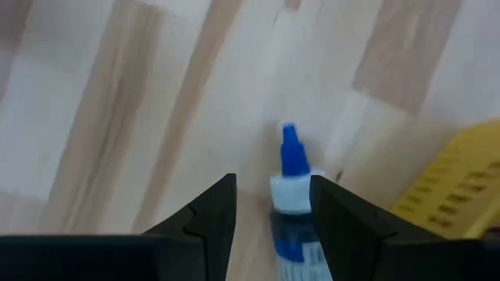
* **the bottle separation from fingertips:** 4.1 cm.
